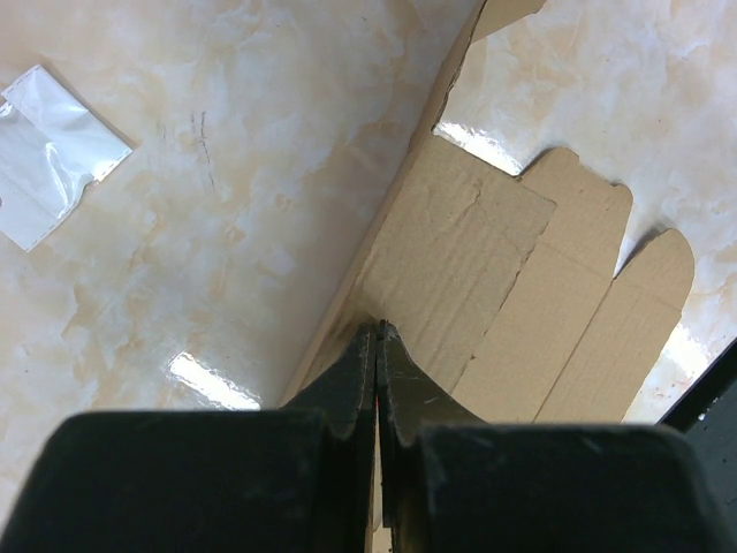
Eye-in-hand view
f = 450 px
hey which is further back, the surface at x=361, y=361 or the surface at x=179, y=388 The surface at x=179, y=388
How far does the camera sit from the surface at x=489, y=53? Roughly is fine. 22 centimetres
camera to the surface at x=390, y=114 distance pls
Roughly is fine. 22 centimetres
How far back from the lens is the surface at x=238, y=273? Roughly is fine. 23 centimetres
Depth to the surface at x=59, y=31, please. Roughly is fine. 20 centimetres
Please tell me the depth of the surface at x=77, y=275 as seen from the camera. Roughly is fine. 22 centimetres
